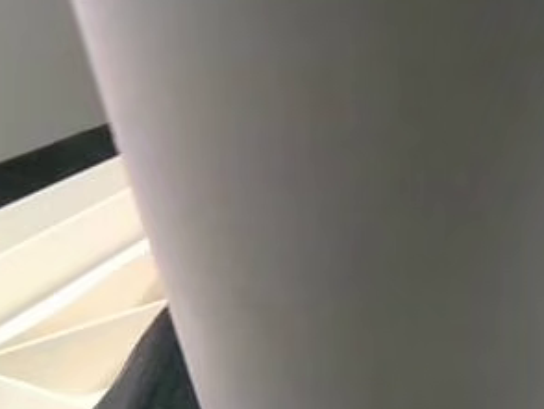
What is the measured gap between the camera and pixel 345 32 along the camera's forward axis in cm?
4.3

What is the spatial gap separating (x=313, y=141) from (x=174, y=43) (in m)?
0.011

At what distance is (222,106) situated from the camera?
0.160ft

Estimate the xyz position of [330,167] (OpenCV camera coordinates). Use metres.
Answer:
(0.004, -0.002, 0.048)

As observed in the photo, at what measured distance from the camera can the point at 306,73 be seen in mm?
45

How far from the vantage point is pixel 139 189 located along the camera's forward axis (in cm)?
5.9

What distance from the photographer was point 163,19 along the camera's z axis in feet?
0.158

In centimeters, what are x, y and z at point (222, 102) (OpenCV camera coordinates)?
(-0.3, -0.7, 4.9)

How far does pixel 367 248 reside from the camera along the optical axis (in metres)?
0.051

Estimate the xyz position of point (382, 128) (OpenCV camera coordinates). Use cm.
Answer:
(0.7, -0.5, 4.6)

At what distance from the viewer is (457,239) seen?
0.049m

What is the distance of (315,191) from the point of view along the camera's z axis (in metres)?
0.049

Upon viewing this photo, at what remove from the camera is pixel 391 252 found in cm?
5.0
